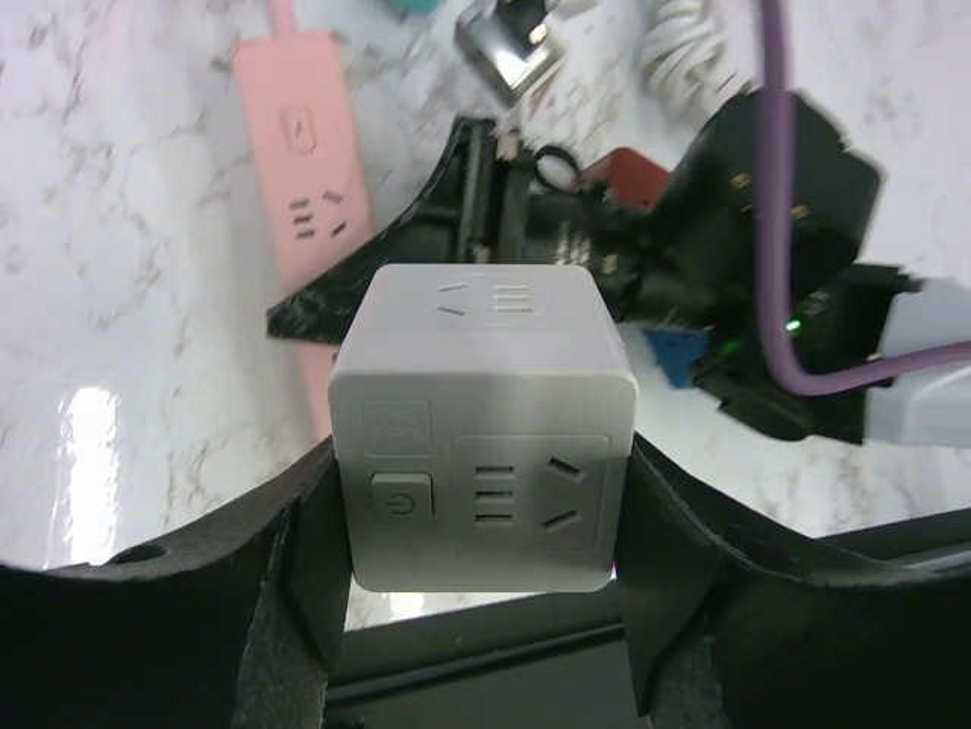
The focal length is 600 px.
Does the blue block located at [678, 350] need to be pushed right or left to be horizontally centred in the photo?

left

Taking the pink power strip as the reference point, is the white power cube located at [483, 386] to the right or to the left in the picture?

right

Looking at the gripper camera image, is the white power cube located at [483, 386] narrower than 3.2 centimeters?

no

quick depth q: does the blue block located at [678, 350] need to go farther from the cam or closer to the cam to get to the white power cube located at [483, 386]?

closer

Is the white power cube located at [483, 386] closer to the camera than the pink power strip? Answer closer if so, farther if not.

closer

